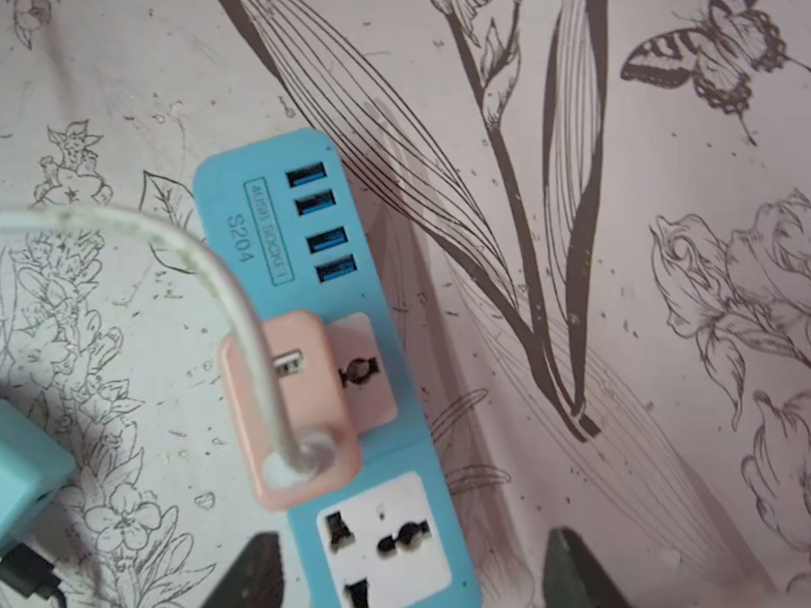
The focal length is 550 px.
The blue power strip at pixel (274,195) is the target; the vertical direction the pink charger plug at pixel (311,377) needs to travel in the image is up.
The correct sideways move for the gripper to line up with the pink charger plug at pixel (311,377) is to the left.
